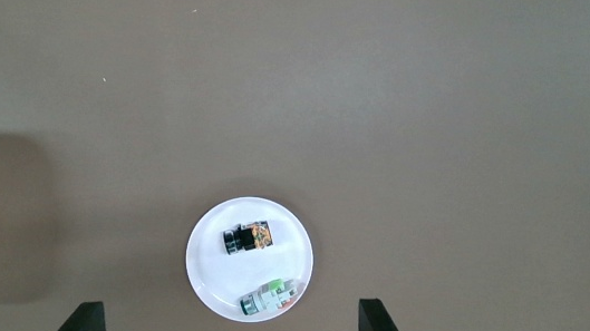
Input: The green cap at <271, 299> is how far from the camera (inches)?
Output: about 24.0 in
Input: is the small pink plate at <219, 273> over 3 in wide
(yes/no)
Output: yes
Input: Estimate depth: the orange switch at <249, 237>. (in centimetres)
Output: about 61.3 cm
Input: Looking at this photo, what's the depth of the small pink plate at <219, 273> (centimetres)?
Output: about 64.1 cm
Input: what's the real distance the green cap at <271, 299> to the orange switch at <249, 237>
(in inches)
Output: about 3.6 in
